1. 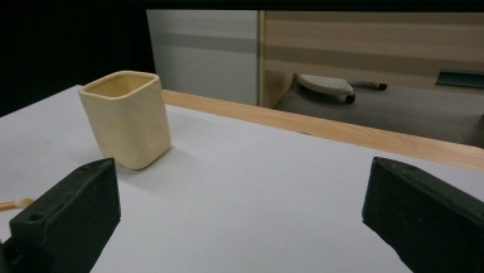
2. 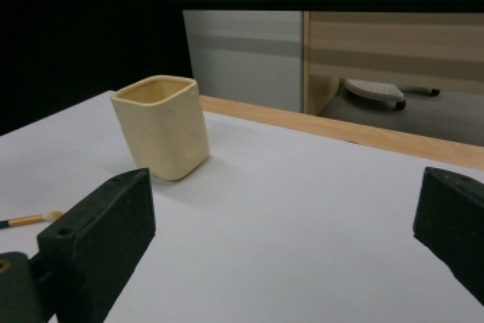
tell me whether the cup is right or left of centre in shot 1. Left.
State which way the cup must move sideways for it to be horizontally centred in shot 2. Right.
